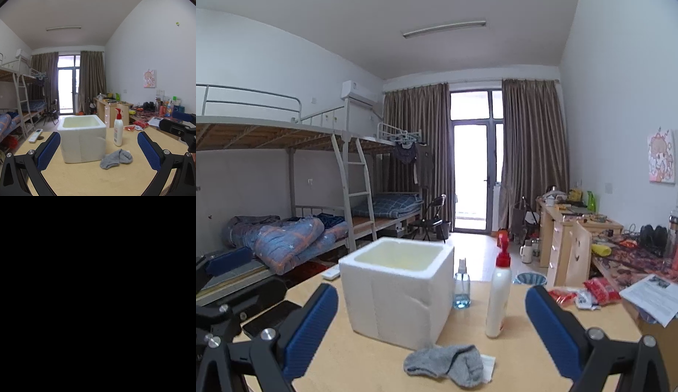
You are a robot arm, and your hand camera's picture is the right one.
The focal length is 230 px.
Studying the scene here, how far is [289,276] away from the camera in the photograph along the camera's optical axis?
166.4cm

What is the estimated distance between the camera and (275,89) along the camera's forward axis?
6.636 feet

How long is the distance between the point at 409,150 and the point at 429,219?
1.063 m

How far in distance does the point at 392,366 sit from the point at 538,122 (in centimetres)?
382.2

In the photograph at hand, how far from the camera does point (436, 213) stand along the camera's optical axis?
3.500m

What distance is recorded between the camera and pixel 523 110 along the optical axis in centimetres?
338.4

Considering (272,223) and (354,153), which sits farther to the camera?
(354,153)

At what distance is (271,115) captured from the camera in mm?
2065

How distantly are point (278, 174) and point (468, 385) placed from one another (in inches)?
111.61

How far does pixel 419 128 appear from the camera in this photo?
4.020 m

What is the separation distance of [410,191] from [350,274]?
3.817 meters

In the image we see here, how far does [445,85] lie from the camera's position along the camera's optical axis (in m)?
3.838

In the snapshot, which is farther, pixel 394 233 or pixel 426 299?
pixel 394 233

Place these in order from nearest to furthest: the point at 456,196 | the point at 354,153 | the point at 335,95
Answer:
the point at 335,95 < the point at 354,153 < the point at 456,196

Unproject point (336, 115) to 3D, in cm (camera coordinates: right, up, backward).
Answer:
(-153.2, 129.3, -311.4)

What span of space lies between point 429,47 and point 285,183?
289.9cm

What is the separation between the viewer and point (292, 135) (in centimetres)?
170.0

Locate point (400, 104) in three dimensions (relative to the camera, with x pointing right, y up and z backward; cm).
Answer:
(-69.4, 180.7, -412.2)

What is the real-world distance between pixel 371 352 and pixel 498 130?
390.5cm

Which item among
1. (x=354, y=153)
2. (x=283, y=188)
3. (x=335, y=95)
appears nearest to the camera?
(x=283, y=188)

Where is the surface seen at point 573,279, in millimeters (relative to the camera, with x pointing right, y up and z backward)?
(711, -413, -954)

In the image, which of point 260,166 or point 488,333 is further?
point 260,166

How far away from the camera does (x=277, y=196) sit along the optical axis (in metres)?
2.209
